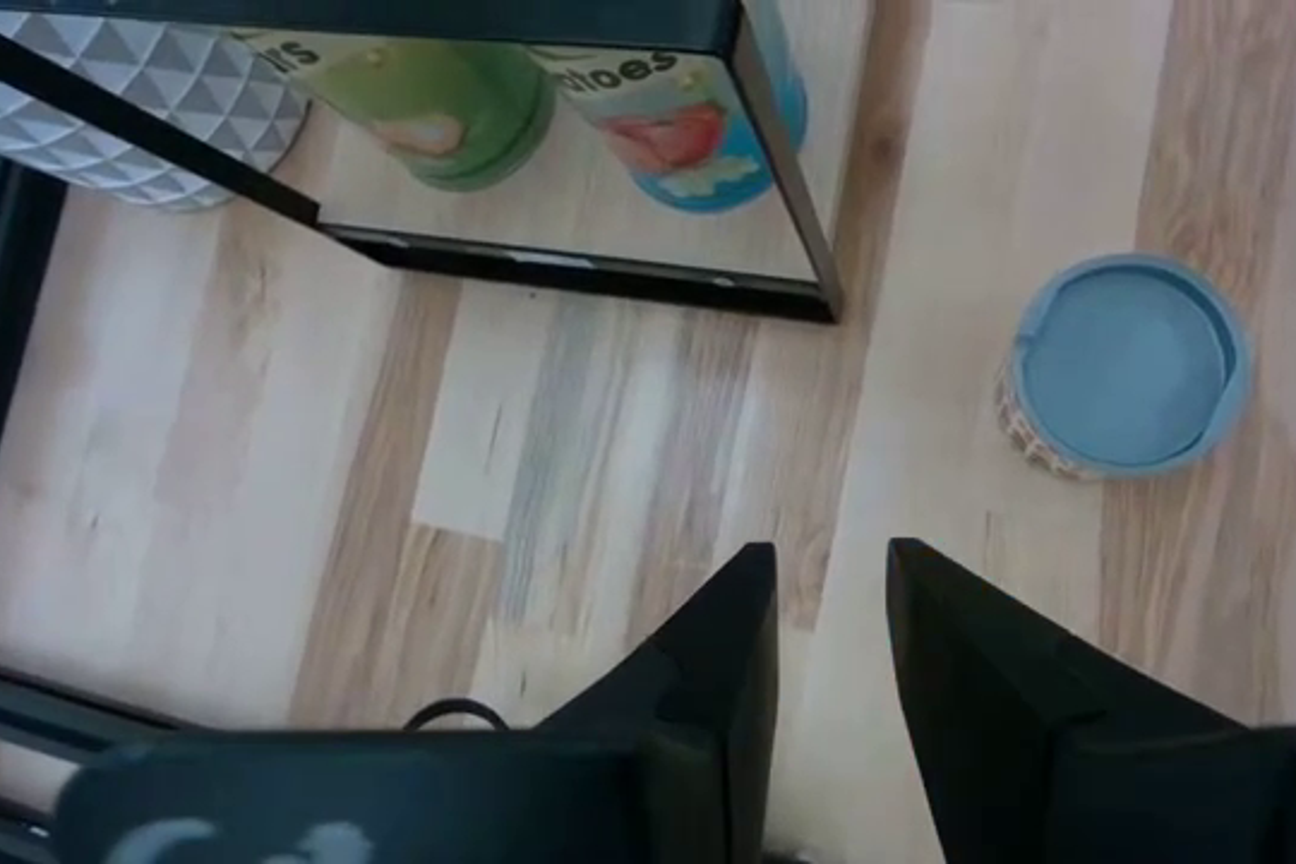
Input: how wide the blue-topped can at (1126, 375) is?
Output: It's about 2.6in across.
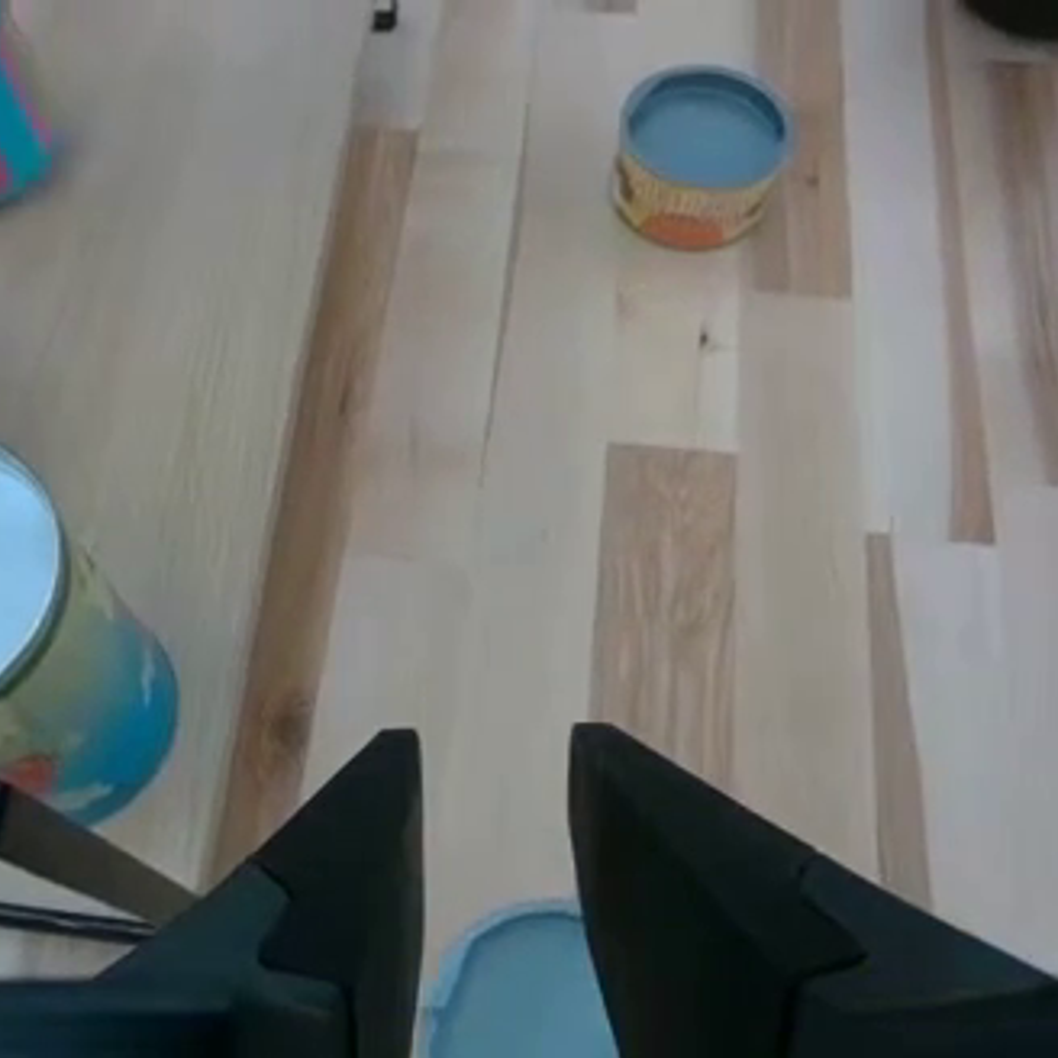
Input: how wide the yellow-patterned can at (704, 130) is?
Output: It's about 2.4in across.
